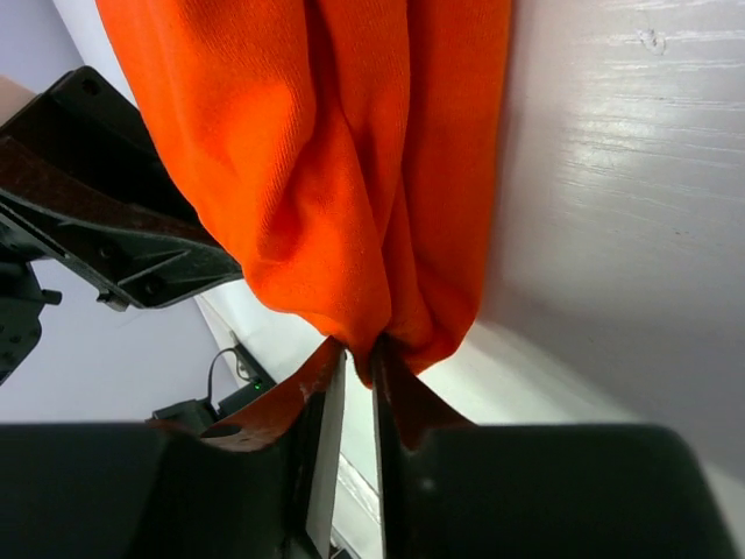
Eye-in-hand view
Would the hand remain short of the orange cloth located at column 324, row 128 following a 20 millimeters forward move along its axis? Nope
